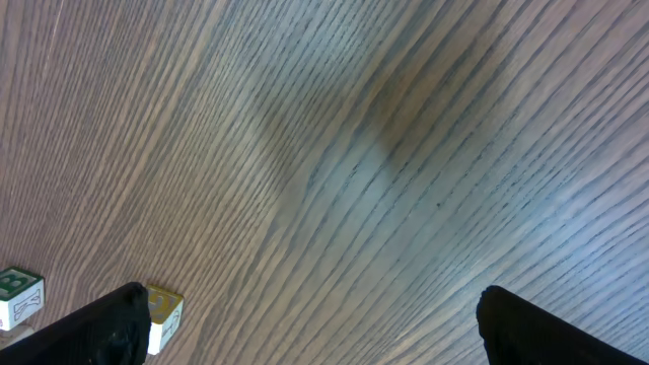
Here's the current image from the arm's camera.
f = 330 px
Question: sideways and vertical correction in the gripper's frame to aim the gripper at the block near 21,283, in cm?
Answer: It's 23.8 cm to the left and 10.9 cm down in the gripper's frame.

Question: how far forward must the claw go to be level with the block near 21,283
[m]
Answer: Around 0.127 m forward.

